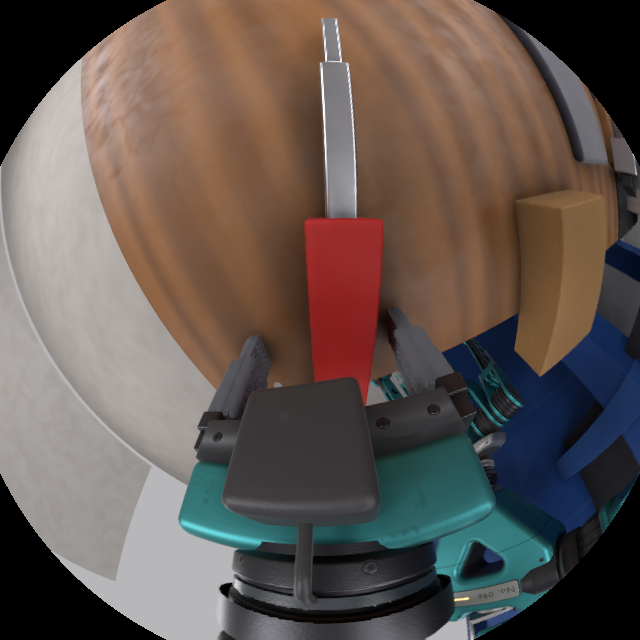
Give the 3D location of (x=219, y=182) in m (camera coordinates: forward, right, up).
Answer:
(0.104, -0.063, 0.086)

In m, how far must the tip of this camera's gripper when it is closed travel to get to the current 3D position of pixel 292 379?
0.051

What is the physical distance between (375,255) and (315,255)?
28mm

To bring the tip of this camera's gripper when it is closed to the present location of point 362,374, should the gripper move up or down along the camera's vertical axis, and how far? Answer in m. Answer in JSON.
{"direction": "down", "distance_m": 0.020}

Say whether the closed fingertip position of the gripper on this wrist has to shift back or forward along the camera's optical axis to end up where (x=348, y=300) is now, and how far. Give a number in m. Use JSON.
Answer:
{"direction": "back", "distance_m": 0.053}

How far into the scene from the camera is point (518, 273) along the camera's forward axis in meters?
0.129

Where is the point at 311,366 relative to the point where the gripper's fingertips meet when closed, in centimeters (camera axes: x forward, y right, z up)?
(1.3, -1.1, -2.4)

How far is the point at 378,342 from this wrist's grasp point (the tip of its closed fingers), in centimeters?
4.2

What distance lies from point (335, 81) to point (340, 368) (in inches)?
6.36

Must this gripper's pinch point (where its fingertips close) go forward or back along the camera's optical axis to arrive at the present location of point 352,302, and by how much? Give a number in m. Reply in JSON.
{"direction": "back", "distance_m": 0.053}

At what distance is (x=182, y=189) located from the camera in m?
0.103

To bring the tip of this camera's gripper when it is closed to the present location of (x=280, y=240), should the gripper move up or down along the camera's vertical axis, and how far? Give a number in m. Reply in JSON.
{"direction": "up", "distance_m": 0.062}

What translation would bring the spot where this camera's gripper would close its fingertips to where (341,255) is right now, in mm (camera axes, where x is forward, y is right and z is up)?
(-64, 6, 43)

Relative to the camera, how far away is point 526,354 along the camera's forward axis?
0.146m

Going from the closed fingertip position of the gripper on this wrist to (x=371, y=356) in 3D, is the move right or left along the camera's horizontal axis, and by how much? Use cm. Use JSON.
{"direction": "right", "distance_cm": 2.6}

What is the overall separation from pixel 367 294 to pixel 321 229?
0.126ft

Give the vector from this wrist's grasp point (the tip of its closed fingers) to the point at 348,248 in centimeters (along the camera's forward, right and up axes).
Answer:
(-6.6, 0.9, 4.5)

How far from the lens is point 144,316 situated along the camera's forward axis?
1.123 m

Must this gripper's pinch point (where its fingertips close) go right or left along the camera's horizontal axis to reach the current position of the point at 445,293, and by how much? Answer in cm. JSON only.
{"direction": "right", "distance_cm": 9.0}

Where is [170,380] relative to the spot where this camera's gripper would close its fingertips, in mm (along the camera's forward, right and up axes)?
(1244, -1225, -481)
